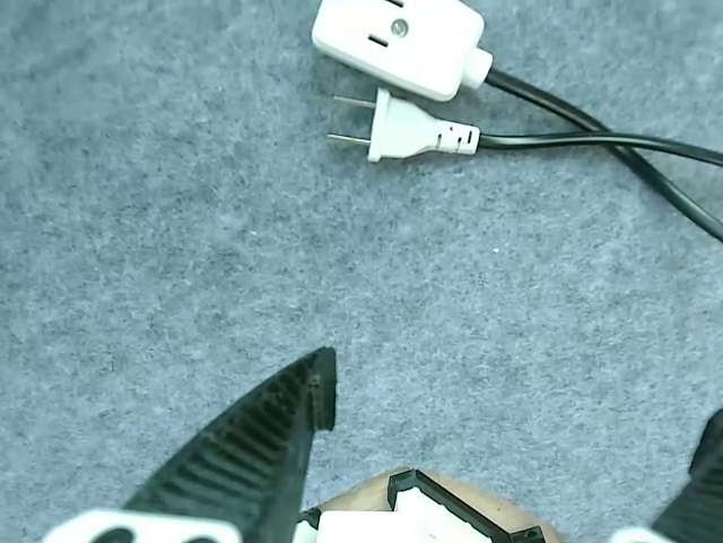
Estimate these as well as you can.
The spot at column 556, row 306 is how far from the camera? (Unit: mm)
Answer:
Depth: 206 millimeters.
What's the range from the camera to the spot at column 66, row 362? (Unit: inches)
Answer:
I'd estimate 8.5 inches.
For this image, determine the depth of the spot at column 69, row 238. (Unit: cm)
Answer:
Depth: 19.8 centimeters.
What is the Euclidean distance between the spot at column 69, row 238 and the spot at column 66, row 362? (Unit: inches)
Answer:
Looks like 2.2 inches.
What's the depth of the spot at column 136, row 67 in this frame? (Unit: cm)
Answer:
About 17.9 centimeters.
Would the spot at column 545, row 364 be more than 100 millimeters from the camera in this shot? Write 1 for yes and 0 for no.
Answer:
1
